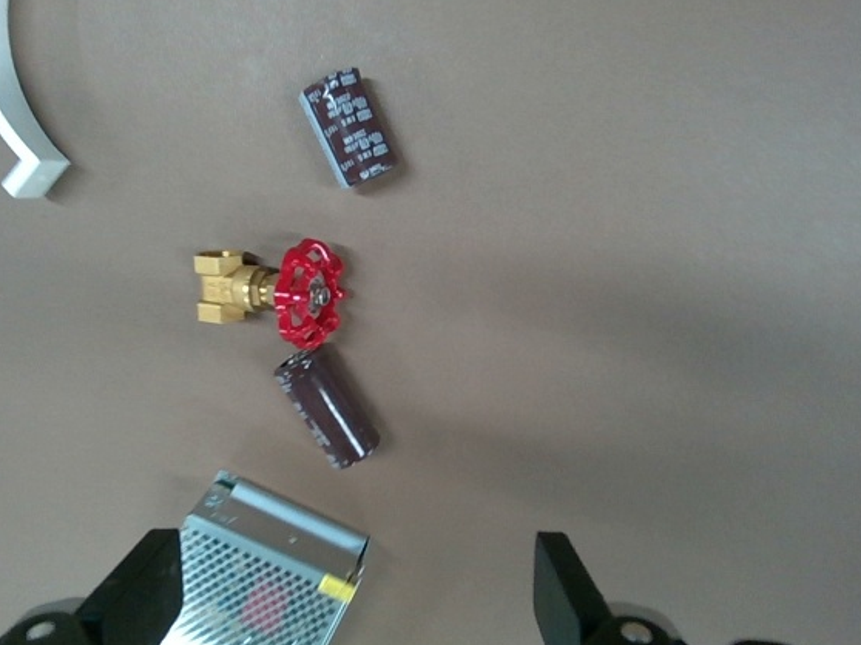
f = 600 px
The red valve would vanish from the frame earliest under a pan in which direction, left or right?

right

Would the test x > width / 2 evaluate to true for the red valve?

no

